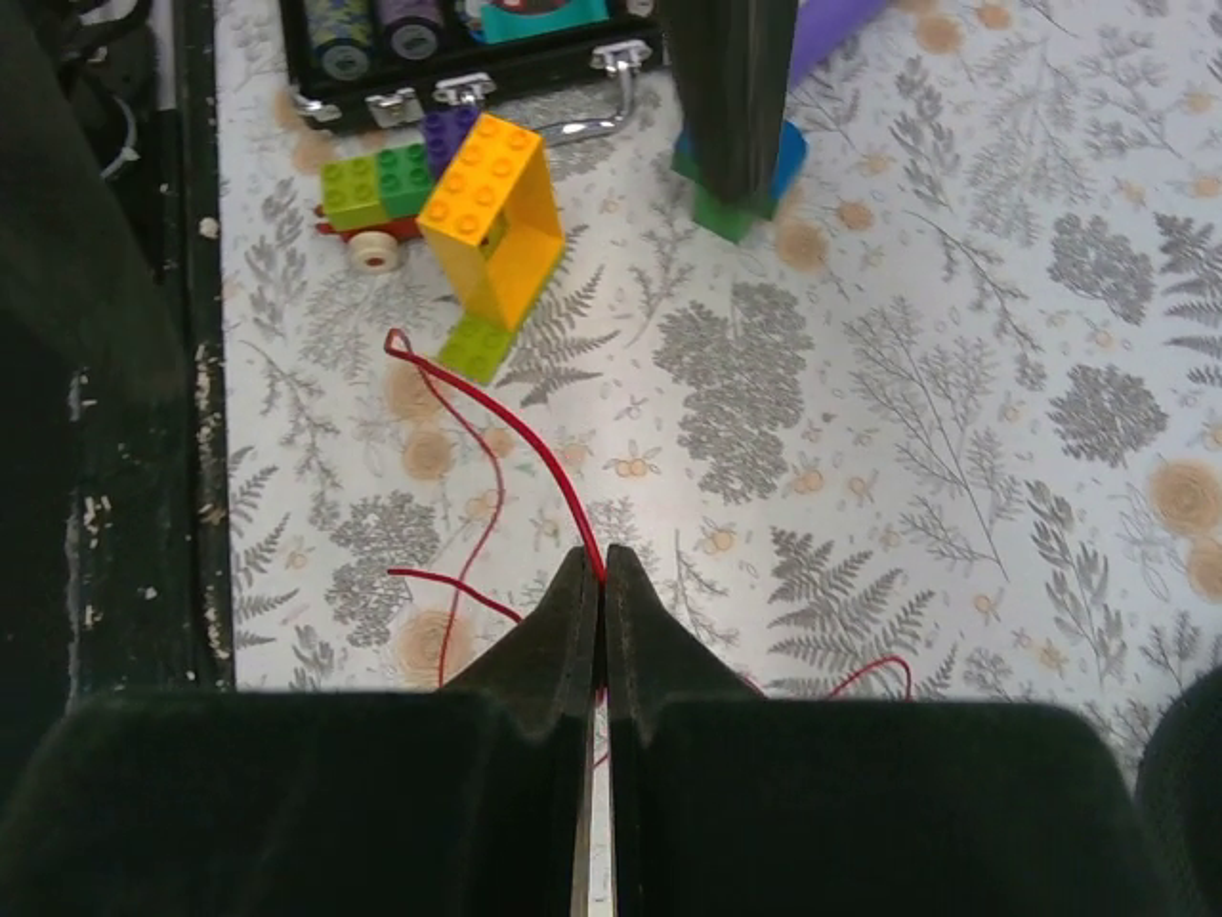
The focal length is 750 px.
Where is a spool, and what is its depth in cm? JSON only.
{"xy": [413, 27], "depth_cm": 44.5}
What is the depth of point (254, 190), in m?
0.468
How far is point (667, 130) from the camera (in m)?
0.465
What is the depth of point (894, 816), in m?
0.031
